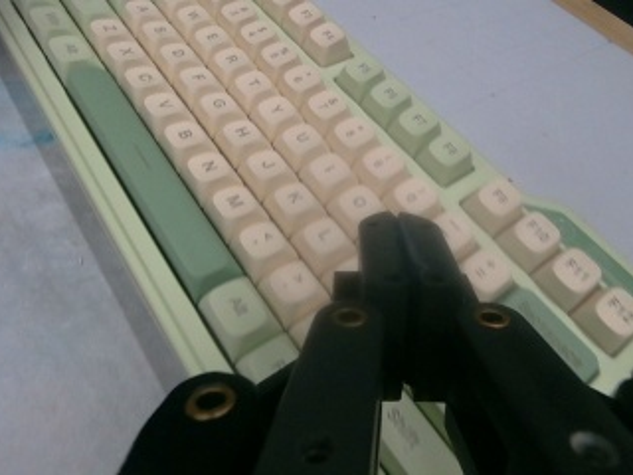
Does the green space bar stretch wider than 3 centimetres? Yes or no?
No.
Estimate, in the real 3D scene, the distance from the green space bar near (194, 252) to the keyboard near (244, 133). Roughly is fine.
Roughly 6 centimetres.
